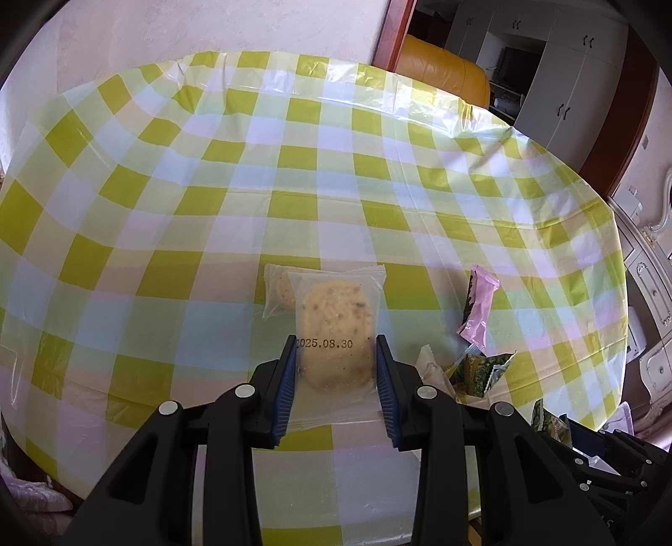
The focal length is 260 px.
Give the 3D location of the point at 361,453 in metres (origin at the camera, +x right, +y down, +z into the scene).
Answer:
(0.016, 0.116, 0.145)

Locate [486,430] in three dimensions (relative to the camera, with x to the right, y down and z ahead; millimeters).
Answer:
(46, 47, 61)

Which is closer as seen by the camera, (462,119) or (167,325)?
(167,325)

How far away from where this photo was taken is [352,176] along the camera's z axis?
35.2cm

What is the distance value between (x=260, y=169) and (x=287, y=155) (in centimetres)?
5.3

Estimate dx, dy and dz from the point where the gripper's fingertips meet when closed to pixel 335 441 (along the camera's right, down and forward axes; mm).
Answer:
(-1, 72, 18)

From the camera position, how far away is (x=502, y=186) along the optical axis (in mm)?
402

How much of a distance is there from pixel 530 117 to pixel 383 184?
2241 mm

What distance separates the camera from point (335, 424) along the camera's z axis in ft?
0.510

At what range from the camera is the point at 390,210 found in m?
0.326

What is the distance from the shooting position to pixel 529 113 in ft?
4.539

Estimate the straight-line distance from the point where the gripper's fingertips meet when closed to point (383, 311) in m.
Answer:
0.100

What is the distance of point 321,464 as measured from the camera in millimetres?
136

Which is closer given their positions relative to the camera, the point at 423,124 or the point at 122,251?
the point at 122,251

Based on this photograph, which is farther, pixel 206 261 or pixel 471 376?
pixel 206 261

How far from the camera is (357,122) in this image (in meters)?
0.397

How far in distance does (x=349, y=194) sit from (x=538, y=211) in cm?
37.2

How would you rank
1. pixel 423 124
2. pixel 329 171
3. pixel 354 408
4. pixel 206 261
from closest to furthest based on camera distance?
pixel 354 408 → pixel 206 261 → pixel 329 171 → pixel 423 124

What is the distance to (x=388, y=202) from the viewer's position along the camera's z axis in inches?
13.25

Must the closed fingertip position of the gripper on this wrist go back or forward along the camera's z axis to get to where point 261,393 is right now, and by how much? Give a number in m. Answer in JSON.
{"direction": "back", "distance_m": 0.052}

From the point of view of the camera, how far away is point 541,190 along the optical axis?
0.380 meters

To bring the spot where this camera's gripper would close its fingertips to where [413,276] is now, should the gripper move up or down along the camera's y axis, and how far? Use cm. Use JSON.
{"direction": "up", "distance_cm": 3.8}

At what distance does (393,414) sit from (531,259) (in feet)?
1.303

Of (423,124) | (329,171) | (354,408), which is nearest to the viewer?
(354,408)

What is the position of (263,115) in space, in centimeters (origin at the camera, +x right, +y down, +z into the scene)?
(-12.2, -27.1, 35.2)

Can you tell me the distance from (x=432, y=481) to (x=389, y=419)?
0.120 feet

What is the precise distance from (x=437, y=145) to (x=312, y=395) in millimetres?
494
